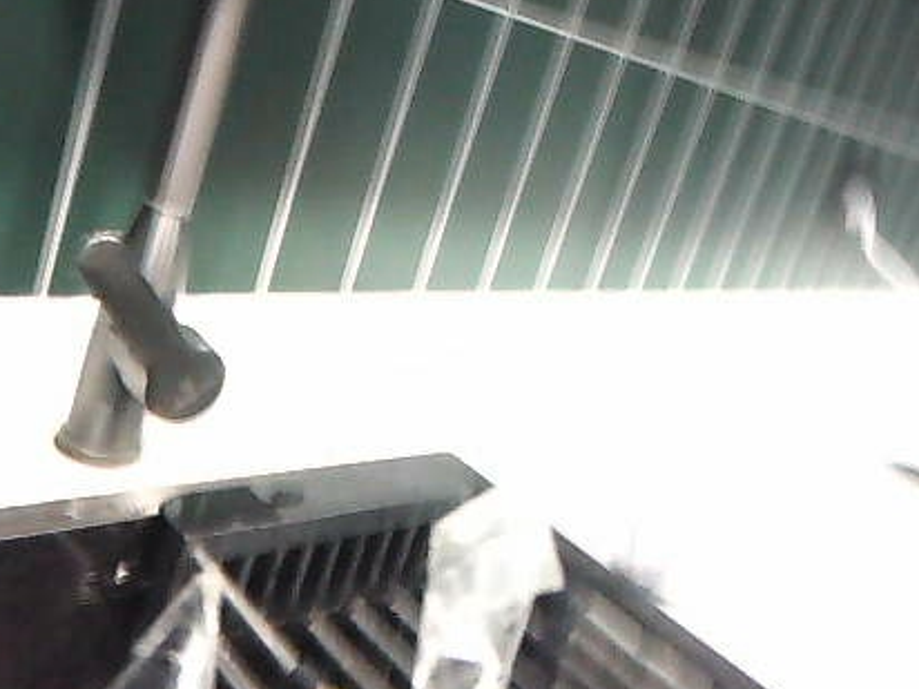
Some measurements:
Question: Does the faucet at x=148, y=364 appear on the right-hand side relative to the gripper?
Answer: no

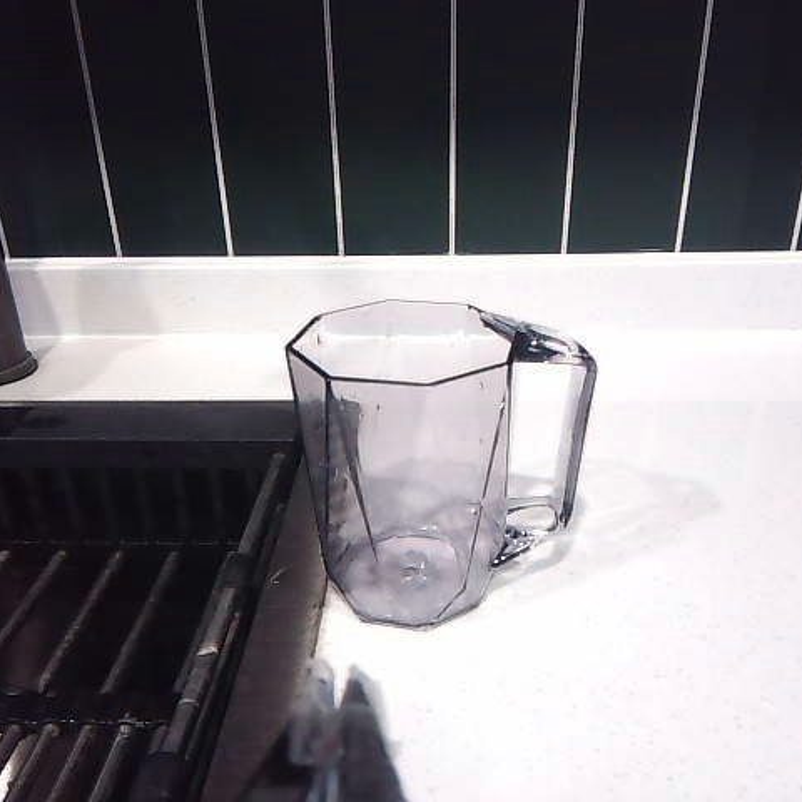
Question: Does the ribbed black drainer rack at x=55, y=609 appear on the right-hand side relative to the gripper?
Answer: no

